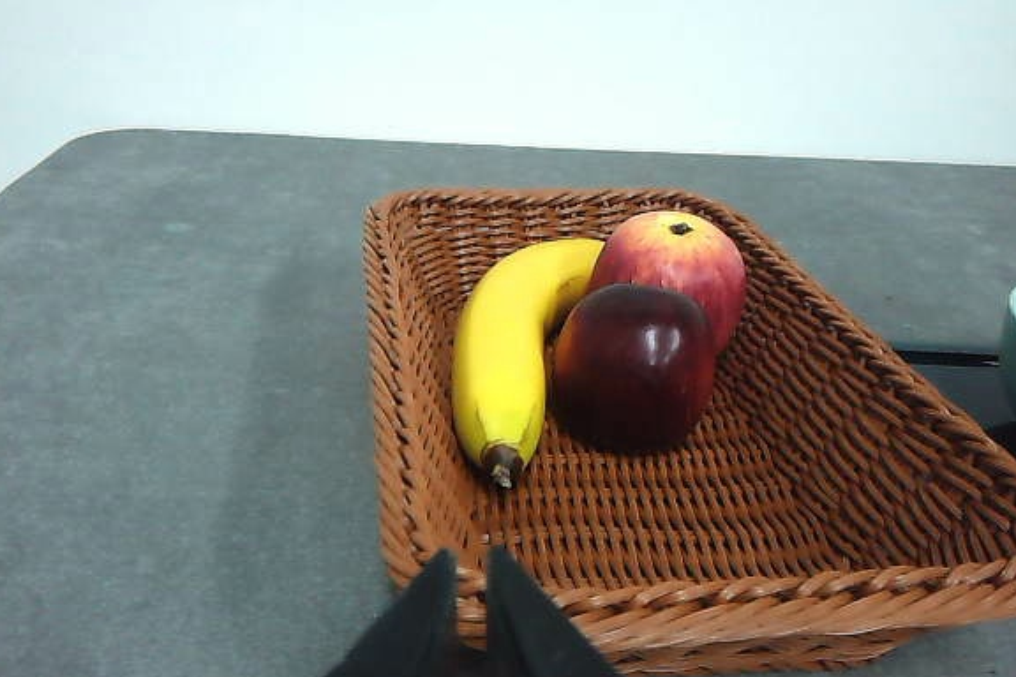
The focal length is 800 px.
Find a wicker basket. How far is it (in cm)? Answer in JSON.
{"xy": [836, 512], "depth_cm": 28.9}
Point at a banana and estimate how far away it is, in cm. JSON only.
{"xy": [531, 290], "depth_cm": 35.8}
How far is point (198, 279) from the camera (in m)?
0.453
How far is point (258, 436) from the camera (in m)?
0.336
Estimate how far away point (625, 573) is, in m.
0.269
